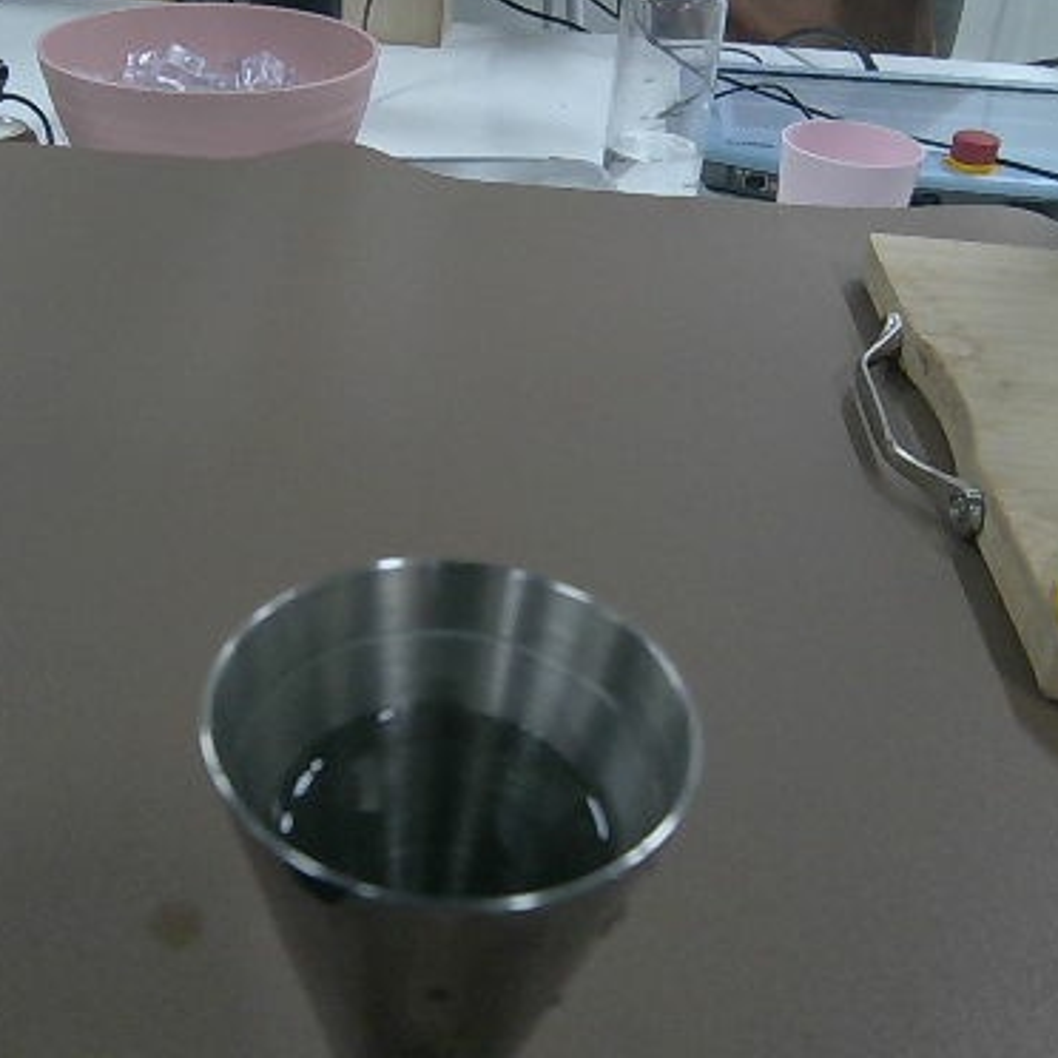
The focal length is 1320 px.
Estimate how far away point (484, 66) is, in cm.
110.7
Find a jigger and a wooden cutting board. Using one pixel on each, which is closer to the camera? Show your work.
Jigger: at (450, 752), depth ≈ 14.8 cm
Wooden cutting board: at (1050, 359), depth ≈ 41.3 cm
Depths: 14.8 < 41.3
Closer: jigger
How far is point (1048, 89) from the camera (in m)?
1.00
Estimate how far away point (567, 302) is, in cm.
47.5
